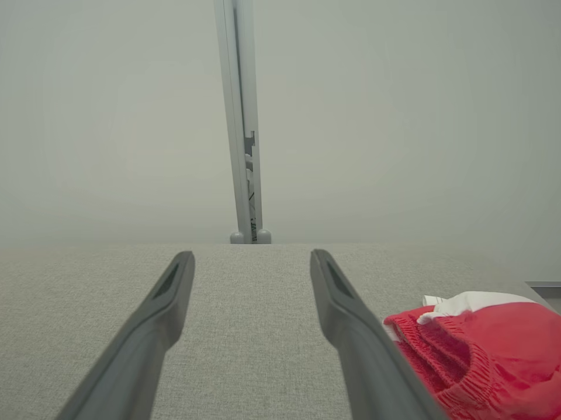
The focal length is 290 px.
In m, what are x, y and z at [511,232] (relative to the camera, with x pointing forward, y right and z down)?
(0.782, 0.585, 0.059)

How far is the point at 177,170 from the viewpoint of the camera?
0.71m

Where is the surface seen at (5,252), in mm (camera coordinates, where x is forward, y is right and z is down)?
(475, -516, 77)

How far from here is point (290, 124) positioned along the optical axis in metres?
0.68

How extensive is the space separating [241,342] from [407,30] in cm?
65.0

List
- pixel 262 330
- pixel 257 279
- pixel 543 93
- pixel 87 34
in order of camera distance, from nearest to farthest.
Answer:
pixel 262 330
pixel 257 279
pixel 87 34
pixel 543 93

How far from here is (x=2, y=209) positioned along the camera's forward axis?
0.74 m

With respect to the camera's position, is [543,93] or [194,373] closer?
[194,373]

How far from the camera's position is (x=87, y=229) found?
30.45 inches

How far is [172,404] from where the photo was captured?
0.706 ft

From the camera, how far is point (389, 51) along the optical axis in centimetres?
62.3

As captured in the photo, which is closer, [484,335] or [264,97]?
[484,335]

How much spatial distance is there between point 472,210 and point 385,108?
34.3 cm

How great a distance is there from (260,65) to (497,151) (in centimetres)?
55.9

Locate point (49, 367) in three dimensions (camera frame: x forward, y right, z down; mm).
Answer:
(240, -222, 151)

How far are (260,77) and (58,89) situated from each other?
468mm

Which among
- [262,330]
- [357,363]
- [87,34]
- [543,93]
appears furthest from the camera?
[543,93]

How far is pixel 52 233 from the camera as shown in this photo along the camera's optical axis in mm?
779

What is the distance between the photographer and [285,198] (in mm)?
754

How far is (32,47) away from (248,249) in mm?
665

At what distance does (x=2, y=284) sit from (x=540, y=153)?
106.6 centimetres

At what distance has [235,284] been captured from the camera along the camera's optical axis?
0.36 metres
